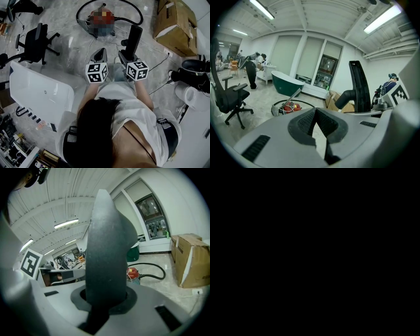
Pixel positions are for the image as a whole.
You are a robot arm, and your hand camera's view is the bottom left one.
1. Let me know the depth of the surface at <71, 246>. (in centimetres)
519.9 centimetres.
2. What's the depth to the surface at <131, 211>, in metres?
1.350 metres.
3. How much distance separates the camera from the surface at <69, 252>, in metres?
5.072 metres.
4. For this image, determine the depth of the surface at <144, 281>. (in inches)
29.5 inches.
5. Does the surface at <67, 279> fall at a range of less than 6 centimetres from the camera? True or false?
False.
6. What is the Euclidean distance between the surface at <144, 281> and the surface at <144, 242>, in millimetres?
1344 millimetres.
